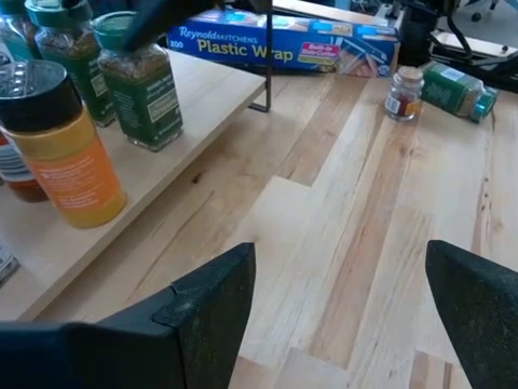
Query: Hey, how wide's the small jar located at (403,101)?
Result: About 38 mm, judging by the image.
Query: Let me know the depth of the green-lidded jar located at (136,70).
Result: 267 mm, roughly.
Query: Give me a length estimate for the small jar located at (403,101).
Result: around 66 mm
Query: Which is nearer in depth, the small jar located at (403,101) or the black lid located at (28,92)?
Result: It's the black lid.
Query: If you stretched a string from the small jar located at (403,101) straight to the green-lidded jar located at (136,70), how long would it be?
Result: 313 mm
